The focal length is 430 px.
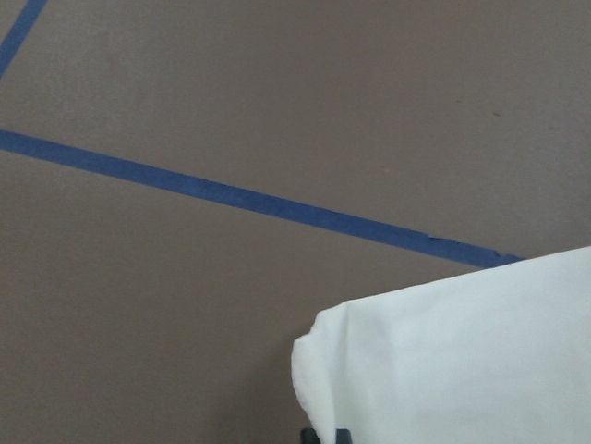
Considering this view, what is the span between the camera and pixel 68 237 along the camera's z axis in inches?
7.55

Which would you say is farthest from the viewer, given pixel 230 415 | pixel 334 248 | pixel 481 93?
pixel 481 93

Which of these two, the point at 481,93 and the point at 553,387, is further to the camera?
the point at 481,93

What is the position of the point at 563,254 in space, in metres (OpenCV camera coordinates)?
(0.124, 0.014, 0.199)

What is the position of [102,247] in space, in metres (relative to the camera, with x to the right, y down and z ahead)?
(-0.086, 0.010, 0.191)

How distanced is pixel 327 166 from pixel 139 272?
0.099 m

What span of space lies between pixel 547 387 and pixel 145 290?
174 millimetres

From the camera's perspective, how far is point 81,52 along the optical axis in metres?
0.226

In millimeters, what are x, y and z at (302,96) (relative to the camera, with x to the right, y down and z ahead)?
(3, -66, 223)

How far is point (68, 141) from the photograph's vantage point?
208mm

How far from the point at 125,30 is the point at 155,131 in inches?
2.65

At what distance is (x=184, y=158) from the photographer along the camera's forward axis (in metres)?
0.208

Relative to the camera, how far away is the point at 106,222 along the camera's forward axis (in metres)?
0.195

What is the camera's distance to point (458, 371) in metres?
0.179

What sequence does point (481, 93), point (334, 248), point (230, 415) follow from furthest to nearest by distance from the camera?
point (481, 93) > point (334, 248) > point (230, 415)

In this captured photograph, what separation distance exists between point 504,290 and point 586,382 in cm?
4.9

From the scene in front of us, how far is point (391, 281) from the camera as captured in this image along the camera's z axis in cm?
19.1

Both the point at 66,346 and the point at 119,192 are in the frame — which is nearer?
the point at 66,346

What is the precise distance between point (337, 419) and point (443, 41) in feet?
0.668

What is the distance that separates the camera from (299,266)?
0.629ft

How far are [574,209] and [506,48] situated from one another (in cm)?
9.8

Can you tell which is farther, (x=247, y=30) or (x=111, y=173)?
(x=247, y=30)

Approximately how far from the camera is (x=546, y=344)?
0.605 ft
